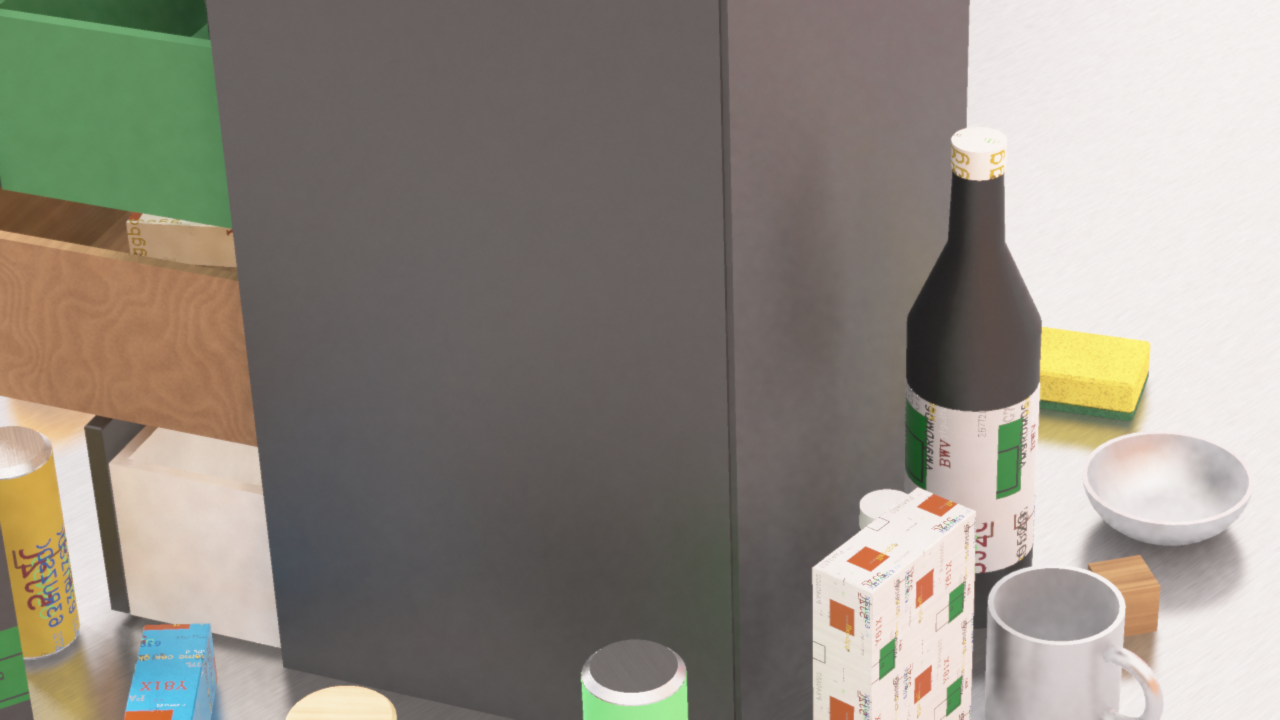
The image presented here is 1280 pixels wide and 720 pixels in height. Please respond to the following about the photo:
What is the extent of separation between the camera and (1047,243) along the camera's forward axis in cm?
219.1

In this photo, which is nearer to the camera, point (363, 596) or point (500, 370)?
point (500, 370)

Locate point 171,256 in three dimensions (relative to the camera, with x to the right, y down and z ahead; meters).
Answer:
(-0.288, -0.064, 1.901)

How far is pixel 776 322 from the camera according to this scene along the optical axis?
1.62 m

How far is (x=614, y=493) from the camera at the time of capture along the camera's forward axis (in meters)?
1.63

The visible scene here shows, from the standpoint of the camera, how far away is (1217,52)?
8.023 ft

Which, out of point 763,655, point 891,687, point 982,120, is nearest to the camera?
point 891,687

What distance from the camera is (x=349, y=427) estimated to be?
168.1cm

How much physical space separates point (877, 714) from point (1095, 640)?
148 millimetres

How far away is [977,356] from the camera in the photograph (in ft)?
5.60

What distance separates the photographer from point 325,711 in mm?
1582

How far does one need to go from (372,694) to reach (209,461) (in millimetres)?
330

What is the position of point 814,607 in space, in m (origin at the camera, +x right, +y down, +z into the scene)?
(0.089, 0.127, 1.579)

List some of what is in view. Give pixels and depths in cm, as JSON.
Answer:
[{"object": "mug", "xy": [1062, 667], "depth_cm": 166.9}, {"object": "sponge", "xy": [1092, 373], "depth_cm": 198.7}]

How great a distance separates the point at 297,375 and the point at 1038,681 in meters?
0.43

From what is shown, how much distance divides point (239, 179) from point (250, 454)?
13.49 inches

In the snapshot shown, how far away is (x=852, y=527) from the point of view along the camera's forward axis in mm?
1831

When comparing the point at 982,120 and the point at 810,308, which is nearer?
the point at 810,308
